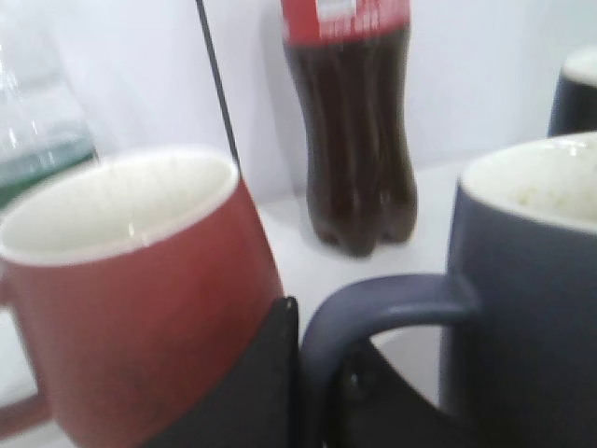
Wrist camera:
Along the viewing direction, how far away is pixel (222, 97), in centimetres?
30.0 cm.
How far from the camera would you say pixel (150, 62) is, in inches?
11.1 in.
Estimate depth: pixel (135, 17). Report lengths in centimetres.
27.0 cm.
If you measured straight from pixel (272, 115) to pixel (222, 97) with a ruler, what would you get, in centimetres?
3.5 cm.
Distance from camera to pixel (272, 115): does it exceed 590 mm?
No.
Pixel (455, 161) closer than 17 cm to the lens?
No.
